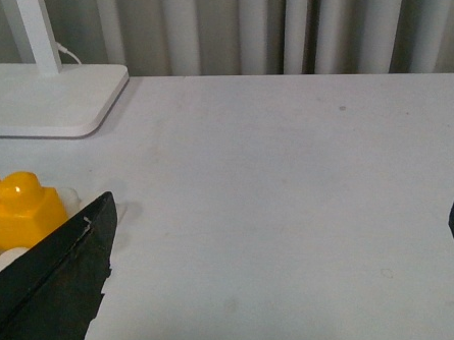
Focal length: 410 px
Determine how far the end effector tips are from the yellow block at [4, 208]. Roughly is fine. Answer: The gap between the jaw tips and the yellow block at [4, 208] is about 0.24 m.
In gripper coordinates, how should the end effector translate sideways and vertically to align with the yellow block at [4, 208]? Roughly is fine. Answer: The alignment correction needed for the yellow block at [4, 208] in the end effector's frame is 0.16 m to the left and 0.12 m down.
